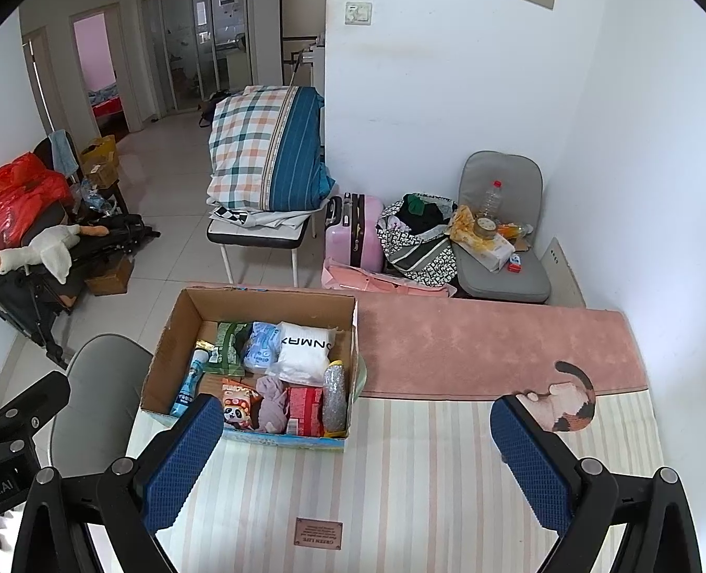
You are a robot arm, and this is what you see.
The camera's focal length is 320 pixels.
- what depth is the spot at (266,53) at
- 2864 millimeters.
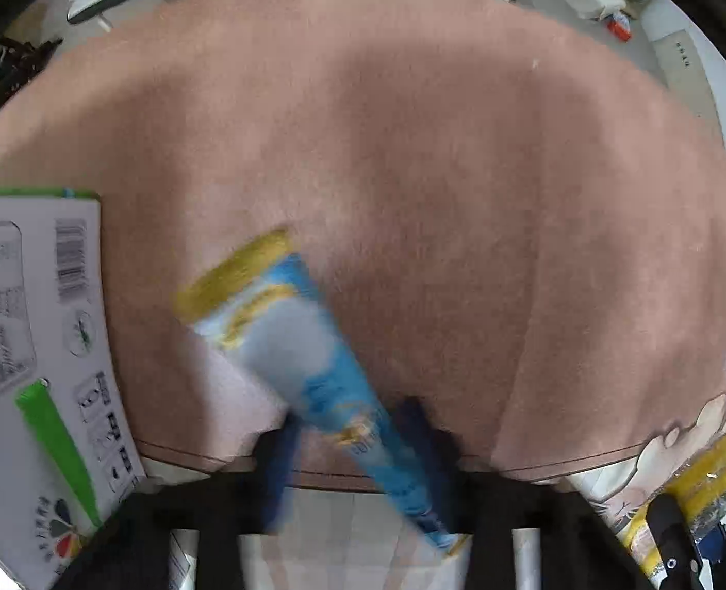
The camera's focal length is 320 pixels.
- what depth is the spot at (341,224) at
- 104 millimeters.
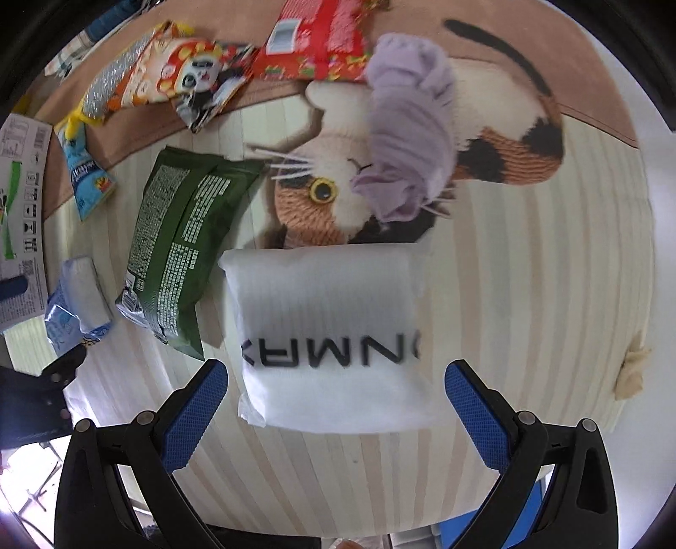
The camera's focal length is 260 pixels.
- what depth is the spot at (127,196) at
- 154 millimeters.
